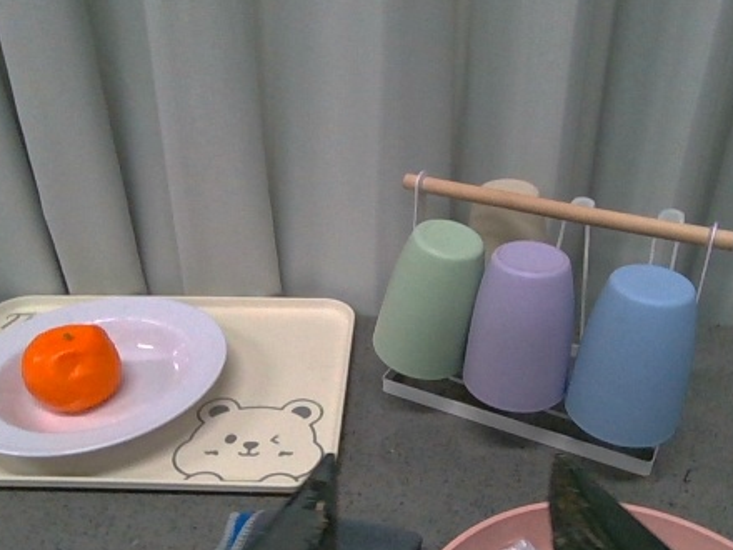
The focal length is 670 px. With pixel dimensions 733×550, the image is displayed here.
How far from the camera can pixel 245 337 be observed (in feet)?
2.18

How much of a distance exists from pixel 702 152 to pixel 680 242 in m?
0.20

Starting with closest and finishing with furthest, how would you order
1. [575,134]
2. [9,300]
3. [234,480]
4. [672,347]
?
1. [672,347]
2. [234,480]
3. [575,134]
4. [9,300]

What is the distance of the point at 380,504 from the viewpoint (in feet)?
1.53

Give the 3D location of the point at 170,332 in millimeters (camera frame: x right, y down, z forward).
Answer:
(-187, 55, 633)

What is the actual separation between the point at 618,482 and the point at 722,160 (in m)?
0.36

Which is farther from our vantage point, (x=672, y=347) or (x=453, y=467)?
(x=453, y=467)

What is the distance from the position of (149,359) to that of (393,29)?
37.0 cm

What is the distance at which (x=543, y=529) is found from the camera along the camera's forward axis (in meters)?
0.33

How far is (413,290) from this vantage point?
488mm

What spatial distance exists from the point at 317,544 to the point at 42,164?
63.2cm

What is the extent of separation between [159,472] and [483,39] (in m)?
0.46

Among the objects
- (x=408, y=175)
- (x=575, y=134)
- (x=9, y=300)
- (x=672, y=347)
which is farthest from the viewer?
(x=9, y=300)

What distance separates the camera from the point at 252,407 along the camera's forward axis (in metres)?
0.56

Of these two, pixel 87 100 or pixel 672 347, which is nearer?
pixel 672 347

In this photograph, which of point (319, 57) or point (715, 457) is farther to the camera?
point (319, 57)

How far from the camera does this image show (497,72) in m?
0.61

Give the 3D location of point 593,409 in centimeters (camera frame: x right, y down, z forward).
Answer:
(15.5, 9.2, 44.4)

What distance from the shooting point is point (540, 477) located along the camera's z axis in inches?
19.18

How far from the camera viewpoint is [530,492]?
0.47 metres

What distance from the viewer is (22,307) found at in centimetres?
71.5

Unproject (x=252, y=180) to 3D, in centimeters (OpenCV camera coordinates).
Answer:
(-10.8, -8.9, 64.0)

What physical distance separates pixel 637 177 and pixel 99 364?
521 millimetres
